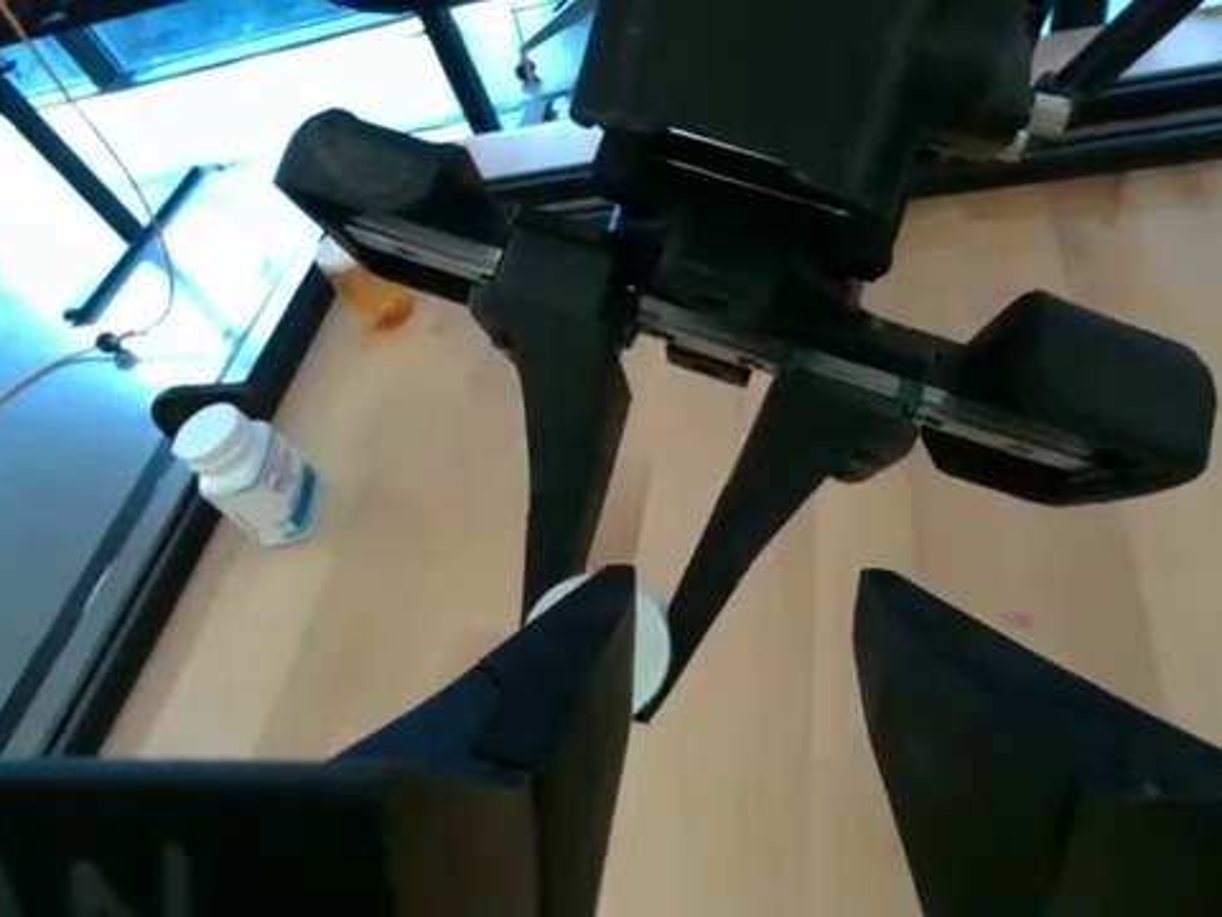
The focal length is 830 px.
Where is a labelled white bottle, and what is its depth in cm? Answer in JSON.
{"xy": [255, 475], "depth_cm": 46.5}
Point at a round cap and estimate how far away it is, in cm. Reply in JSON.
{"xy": [212, 436], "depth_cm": 45.7}
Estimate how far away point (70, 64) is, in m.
3.324
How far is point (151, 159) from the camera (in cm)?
322.7
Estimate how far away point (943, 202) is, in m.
0.542
